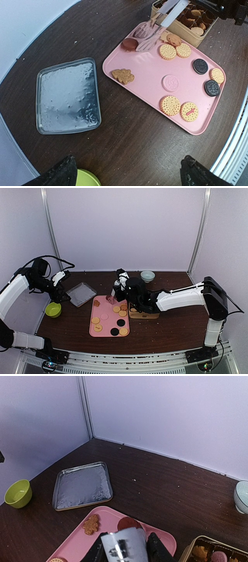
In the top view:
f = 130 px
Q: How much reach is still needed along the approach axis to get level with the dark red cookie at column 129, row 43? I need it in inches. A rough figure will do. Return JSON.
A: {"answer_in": 12}
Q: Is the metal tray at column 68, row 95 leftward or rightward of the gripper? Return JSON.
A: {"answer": "left"}
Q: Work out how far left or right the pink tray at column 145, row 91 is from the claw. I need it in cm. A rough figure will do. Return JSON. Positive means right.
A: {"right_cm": 4}
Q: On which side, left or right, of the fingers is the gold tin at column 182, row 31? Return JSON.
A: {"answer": "right"}
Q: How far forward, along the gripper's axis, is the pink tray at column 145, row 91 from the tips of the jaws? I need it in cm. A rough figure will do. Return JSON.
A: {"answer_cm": 22}
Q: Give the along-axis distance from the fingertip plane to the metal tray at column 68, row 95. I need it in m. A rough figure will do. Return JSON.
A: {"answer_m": 0.22}
